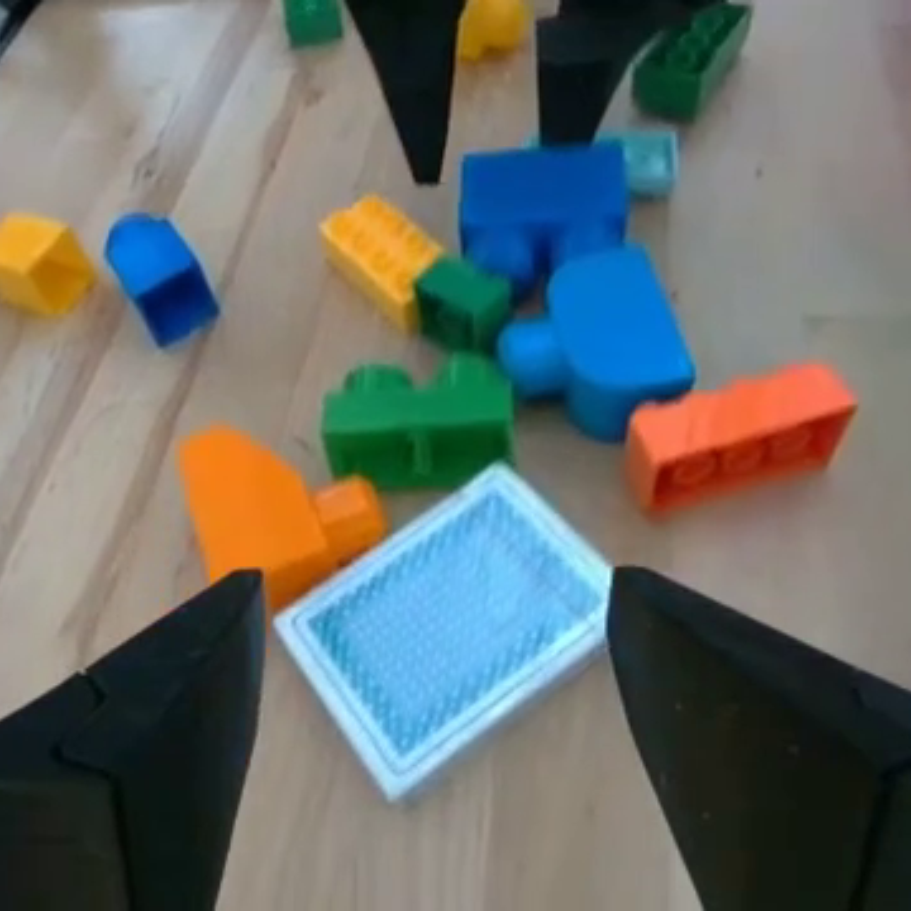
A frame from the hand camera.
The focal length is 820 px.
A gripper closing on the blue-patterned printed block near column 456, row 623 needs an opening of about 6.4 cm.
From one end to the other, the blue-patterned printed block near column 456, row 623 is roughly 9.0 cm.
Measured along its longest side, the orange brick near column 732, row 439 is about 6.8 cm.
